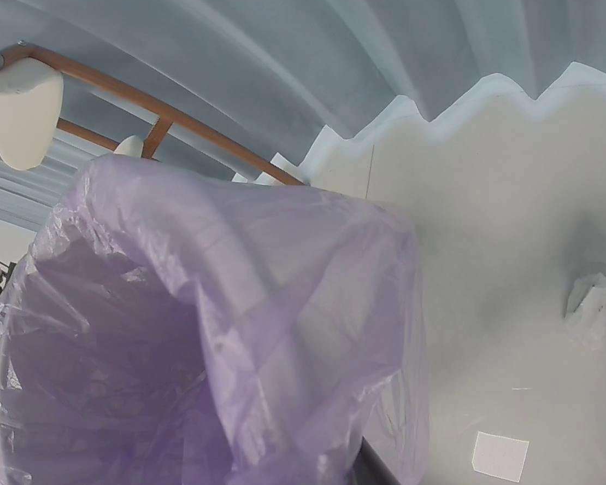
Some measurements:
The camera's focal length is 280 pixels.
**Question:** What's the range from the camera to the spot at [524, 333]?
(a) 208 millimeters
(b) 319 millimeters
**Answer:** b

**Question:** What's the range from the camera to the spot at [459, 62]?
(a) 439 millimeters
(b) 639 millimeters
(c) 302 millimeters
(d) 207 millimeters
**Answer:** a

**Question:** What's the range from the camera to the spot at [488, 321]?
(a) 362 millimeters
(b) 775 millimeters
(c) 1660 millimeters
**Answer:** a

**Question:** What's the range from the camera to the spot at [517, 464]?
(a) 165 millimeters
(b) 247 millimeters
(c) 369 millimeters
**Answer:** b

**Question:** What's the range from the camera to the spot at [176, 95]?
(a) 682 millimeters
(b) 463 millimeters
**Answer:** a

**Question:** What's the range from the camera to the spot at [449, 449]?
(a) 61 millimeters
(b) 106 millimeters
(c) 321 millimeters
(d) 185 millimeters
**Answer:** c

